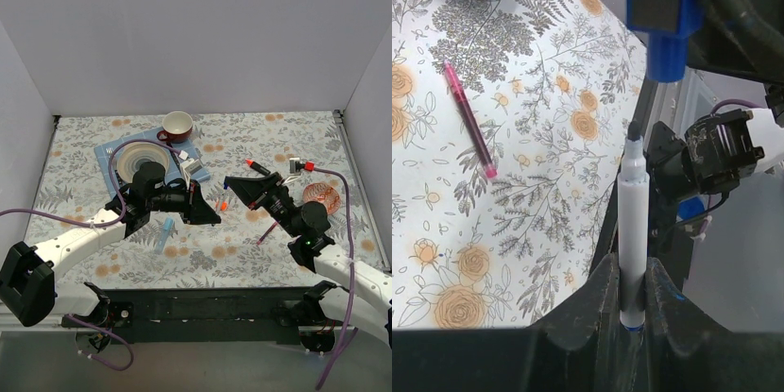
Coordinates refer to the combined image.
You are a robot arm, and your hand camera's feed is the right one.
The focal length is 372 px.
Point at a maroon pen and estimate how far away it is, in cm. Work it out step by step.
Location: (468, 121)
Opposite edges: (445, 60), (493, 178)
Span in pixels = √((493 - 445)² + (178 - 60)²) = 127 px
Actual span ≈ 12.3 cm
Depth = focal length · actual span / span in pixels = 372 · 12.3 / 127 = 36.0 cm
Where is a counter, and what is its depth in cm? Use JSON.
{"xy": [398, 226], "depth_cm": 28.7}
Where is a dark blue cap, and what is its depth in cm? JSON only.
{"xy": [664, 50], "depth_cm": 7.7}
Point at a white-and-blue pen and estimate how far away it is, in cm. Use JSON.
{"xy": [631, 216], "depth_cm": 10.6}
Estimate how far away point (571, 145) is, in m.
0.434
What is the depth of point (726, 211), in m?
0.631
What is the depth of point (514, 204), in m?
0.362
